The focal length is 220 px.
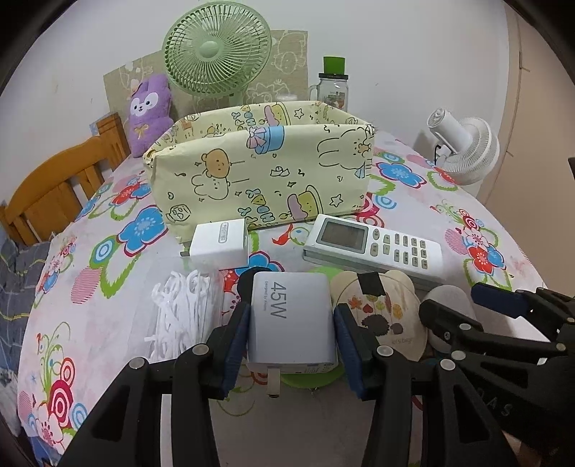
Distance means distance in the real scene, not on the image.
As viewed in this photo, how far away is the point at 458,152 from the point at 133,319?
902 mm

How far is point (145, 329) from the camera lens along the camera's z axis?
0.463 feet

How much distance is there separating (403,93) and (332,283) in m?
0.781

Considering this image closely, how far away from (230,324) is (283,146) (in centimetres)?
13.1

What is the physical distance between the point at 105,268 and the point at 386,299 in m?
0.279

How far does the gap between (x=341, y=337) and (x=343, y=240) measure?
0.096 m

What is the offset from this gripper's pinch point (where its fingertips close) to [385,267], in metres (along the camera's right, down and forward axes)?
(0.073, -0.023, 0.027)

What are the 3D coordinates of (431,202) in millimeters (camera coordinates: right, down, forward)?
(190, -66, 248)

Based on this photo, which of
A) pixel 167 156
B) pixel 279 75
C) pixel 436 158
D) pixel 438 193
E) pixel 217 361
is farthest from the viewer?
pixel 436 158

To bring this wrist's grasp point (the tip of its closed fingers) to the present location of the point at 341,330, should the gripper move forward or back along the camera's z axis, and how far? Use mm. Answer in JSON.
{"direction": "back", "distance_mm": 34}

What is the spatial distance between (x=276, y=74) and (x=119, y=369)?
68.5 centimetres

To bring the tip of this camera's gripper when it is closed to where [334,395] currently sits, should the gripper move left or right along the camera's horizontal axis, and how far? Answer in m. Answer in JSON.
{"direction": "right", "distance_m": 0.028}

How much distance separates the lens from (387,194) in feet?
0.843

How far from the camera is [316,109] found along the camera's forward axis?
26.1cm

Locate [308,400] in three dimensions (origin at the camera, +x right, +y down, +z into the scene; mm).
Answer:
(11, 89, 111)

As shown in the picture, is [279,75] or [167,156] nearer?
[167,156]

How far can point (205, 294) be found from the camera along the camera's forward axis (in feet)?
0.475

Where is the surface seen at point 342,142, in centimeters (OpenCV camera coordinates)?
(4.3, -8.9, 16.1)

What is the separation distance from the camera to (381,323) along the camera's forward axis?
127mm

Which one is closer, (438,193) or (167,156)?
(167,156)

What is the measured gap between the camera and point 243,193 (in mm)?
177

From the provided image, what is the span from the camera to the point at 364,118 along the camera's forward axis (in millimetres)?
606

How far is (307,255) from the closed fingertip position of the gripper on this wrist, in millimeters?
61

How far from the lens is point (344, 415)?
102 millimetres

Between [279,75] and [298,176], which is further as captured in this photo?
[279,75]

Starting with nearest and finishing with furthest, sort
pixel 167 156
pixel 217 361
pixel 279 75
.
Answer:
pixel 217 361 < pixel 167 156 < pixel 279 75

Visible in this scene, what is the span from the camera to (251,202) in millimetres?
187
